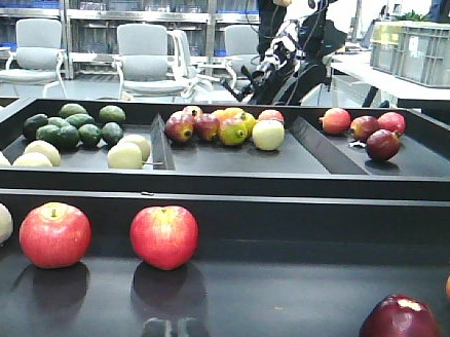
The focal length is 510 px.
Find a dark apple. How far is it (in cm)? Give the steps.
Pixel: (55, 230)
Opposite edges: (19, 235), (90, 235)
Apparent size = 90 - 19 = 71 px
Real size: about 9.8 cm
Distance from the camera = focal length * real size / apparent size = 510 * 9.8 / 71 = 70.4 cm
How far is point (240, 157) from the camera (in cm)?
128.9
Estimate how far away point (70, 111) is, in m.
1.523
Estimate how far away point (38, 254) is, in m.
0.697
